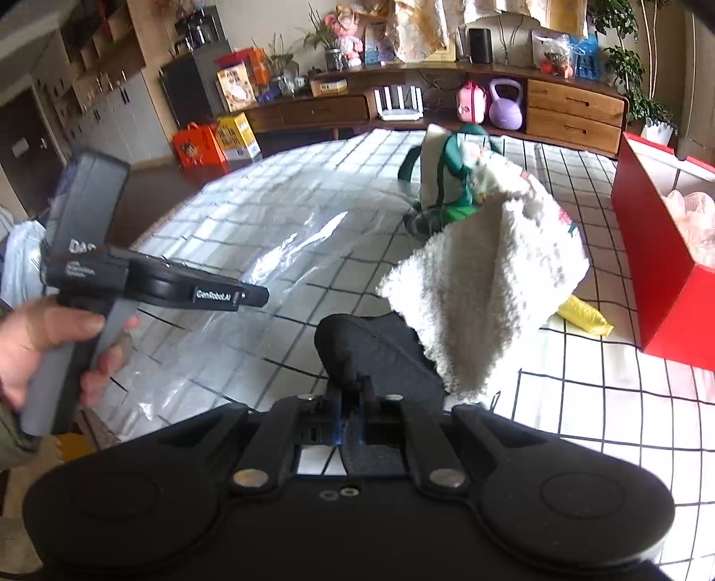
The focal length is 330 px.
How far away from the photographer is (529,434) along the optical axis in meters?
0.069

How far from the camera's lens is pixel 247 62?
1760 millimetres

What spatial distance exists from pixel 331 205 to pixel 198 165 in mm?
2273

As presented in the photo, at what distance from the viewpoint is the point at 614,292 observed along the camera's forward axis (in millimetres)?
251

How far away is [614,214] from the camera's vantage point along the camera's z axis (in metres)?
0.328

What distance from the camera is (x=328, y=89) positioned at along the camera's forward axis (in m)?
1.571

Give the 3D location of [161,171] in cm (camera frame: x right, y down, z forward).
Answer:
(-165.2, -115.9, 239.2)

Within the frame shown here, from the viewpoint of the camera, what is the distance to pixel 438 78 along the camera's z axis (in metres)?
1.504

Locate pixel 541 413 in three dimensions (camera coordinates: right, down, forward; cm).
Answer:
(13.4, 7.7, 19.9)

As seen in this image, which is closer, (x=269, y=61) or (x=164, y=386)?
(x=164, y=386)

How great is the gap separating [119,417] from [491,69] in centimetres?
178.6

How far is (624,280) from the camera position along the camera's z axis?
0.257 m

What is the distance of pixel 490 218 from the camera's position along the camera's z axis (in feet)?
0.670

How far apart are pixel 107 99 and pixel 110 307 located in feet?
12.137

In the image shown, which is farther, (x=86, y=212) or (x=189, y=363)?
(x=189, y=363)

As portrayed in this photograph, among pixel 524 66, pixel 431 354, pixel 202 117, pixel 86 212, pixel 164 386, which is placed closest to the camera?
pixel 86 212

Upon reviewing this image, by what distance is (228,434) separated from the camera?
72mm

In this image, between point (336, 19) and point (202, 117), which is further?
point (202, 117)

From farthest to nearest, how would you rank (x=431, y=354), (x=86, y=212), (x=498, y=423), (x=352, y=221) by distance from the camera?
(x=352, y=221)
(x=431, y=354)
(x=86, y=212)
(x=498, y=423)

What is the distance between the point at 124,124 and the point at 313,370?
352.1cm

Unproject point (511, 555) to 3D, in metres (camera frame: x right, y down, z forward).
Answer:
(0.024, 0.038, 0.035)

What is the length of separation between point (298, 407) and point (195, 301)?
112 mm

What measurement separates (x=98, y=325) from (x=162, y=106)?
2.942m
